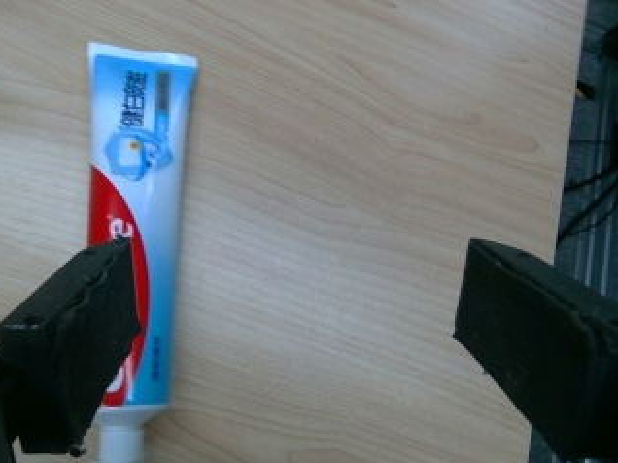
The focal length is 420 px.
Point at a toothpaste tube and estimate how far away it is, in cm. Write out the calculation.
Pixel: (140, 80)
Endpoints: (142, 52), (146, 420)
Size in the image = √((146 - 142)² + (420 - 52)²) = 368 px
Real size ≈ 18.8 cm
Depth = focal length × real size / size in the image = 420 × 18.8 / 368 = 21.5 cm
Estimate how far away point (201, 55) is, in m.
0.250
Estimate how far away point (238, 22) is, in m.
0.260
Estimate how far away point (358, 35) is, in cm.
27.3
